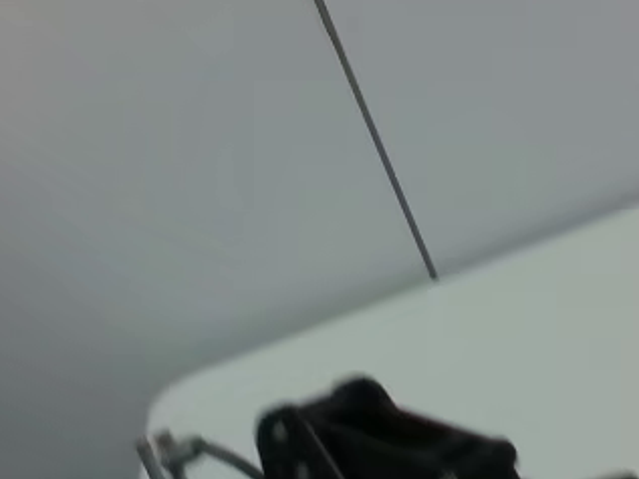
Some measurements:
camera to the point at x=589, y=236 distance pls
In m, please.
0.71 m.

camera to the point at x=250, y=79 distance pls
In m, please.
0.71 m.

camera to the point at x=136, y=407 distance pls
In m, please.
0.81 m.

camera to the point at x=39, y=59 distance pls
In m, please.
0.70 m.

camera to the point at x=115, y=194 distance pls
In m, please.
0.74 m.

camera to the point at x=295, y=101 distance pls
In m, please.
0.72 m.

